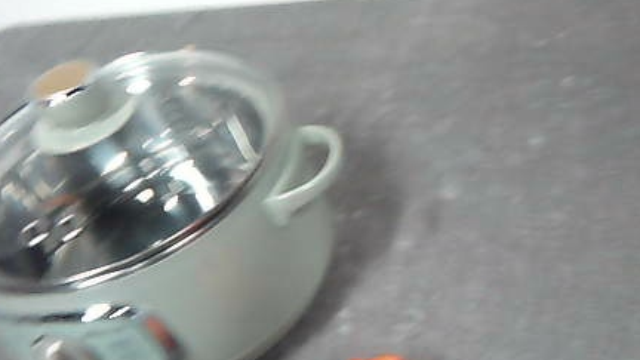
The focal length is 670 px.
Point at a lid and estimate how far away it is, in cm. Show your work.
Position in the image: (128, 153)
Endpoints: (1, 289), (211, 54)
Size in pixels = sqrt((211 - 1)^2 + (289 - 54)^2) = 315 px
Real size: about 21.6 cm
Distance from the camera = focal length * real size / size in pixels = 670 * 21.6 / 315 = 45.9 cm
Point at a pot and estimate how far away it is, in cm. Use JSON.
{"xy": [157, 153], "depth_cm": 50.4}
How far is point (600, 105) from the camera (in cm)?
56.2
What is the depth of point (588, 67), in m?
0.599
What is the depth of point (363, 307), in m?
0.482
